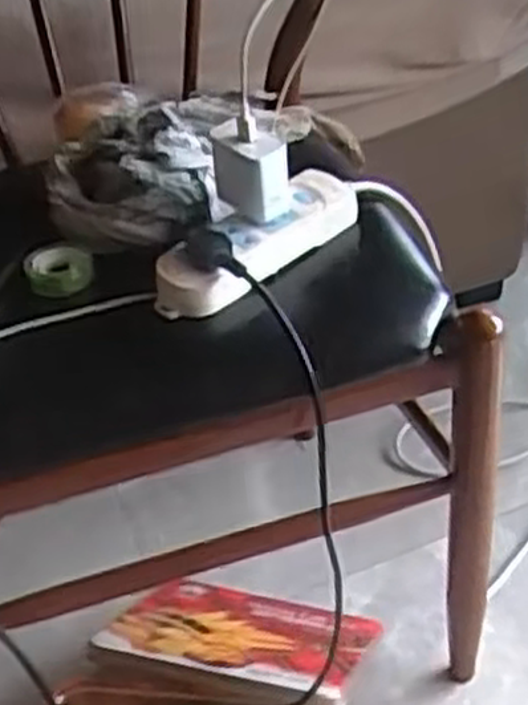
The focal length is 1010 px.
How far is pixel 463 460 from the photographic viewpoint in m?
0.771

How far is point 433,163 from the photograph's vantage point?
119.8 centimetres

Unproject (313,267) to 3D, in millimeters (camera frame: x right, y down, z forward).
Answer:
(38, -64, 766)

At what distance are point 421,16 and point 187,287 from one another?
1.679 feet

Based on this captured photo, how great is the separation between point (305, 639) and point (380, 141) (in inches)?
22.32

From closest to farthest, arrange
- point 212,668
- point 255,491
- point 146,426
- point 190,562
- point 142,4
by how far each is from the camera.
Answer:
point 146,426, point 190,562, point 212,668, point 142,4, point 255,491

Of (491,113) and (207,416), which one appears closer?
(207,416)

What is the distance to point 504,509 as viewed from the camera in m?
1.107

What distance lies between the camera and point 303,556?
1.028 metres

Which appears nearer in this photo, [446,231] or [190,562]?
[190,562]

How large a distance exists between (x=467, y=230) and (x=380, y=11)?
332 millimetres

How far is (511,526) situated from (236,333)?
1.639 feet

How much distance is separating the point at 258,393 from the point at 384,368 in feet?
0.297

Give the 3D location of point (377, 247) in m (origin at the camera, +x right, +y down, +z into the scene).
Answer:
(0.088, -0.081, 0.779)

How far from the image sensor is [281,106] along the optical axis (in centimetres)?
91.2

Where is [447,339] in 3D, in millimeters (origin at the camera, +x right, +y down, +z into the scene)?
(131, -9, 714)

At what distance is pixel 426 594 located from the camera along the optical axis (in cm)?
104.8

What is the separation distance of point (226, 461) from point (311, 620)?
229 millimetres

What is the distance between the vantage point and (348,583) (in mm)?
1067

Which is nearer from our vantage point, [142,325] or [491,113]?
[142,325]

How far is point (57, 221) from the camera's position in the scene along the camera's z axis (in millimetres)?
800

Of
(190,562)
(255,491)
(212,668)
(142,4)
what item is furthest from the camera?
(255,491)

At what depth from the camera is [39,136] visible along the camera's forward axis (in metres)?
0.960
